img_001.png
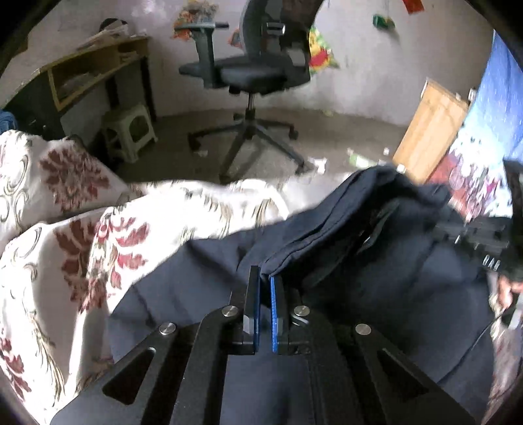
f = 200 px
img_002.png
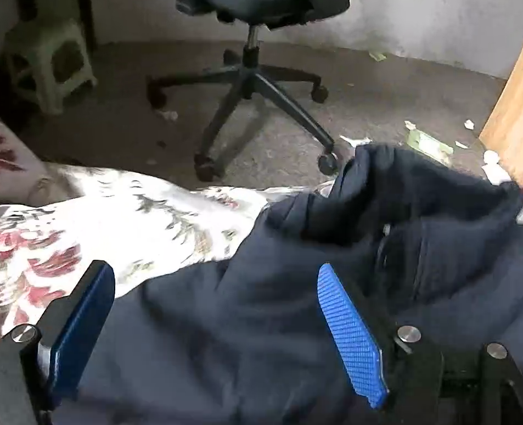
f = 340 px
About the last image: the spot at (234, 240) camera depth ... 0.28 meters
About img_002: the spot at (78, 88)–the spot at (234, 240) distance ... 1.20 meters
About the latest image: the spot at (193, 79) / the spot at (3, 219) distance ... 0.90 meters
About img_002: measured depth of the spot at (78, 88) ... 1.12 meters
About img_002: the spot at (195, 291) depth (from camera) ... 0.21 meters
